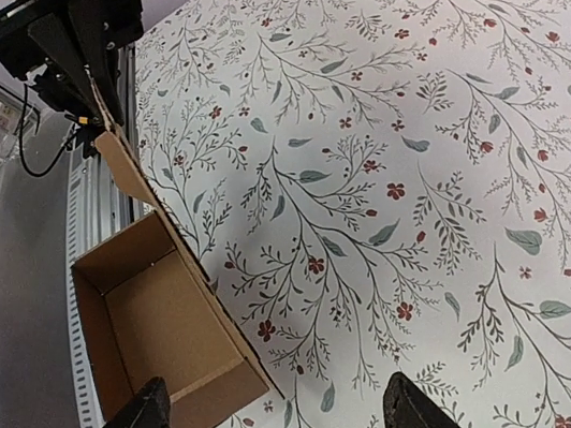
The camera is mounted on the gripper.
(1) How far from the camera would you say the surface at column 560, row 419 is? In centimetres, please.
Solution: 18.8 cm.
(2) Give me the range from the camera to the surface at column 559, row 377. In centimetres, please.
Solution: 20.2 cm.
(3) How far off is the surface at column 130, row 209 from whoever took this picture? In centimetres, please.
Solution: 45.9 cm.
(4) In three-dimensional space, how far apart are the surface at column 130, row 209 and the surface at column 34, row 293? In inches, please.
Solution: 9.9 in.
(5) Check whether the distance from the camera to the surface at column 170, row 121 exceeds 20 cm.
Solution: Yes.
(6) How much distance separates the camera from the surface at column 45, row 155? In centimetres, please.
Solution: 64.7 cm.
